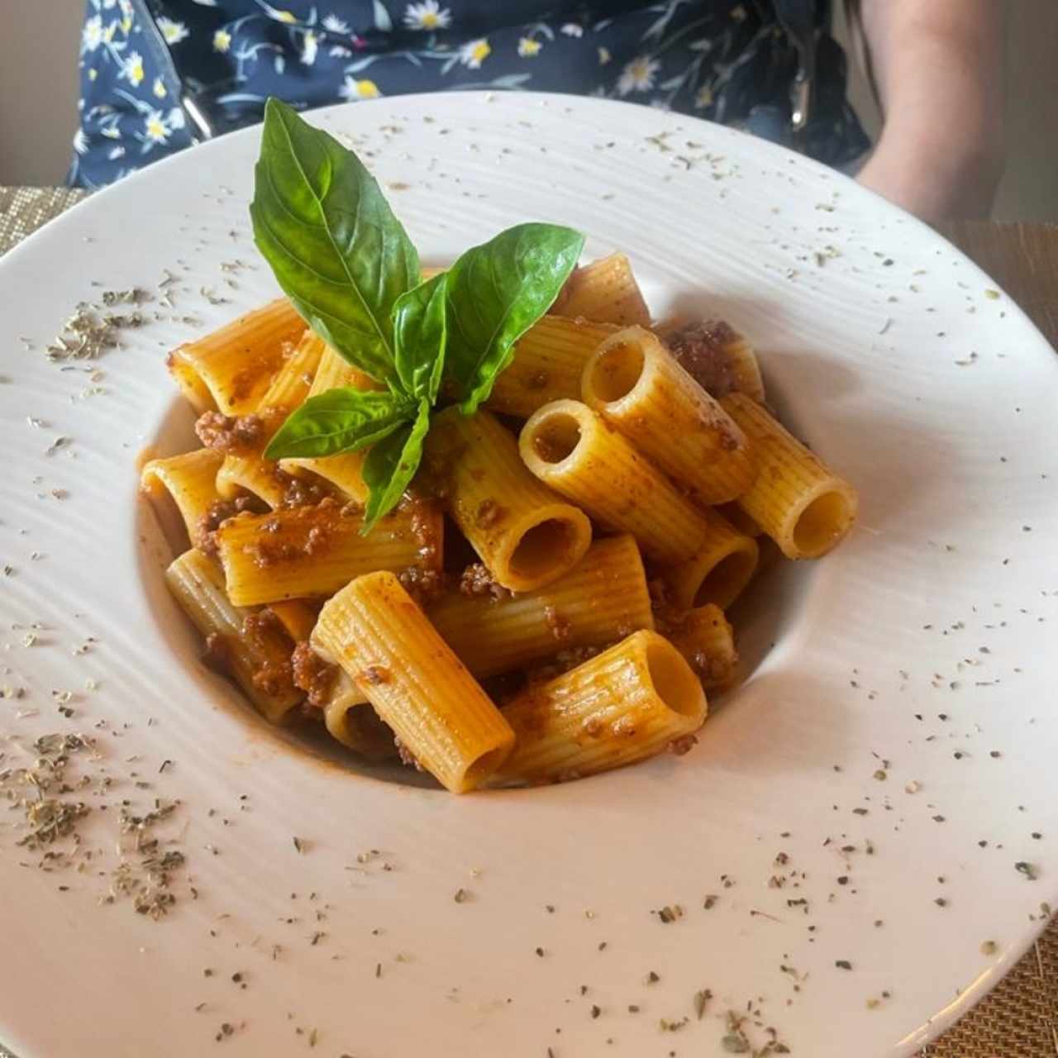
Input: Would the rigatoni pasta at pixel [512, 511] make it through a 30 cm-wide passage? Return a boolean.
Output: True
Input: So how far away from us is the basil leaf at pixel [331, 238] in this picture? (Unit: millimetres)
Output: Roughly 370 mm from the viewpoint.
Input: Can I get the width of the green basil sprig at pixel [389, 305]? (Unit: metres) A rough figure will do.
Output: roughly 0.07 m
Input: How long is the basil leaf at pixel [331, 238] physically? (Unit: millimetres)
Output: About 61 mm.
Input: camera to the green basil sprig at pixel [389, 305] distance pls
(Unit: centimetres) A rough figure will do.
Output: 37 cm or so.
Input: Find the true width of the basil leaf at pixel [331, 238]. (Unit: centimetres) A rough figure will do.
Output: 3 cm
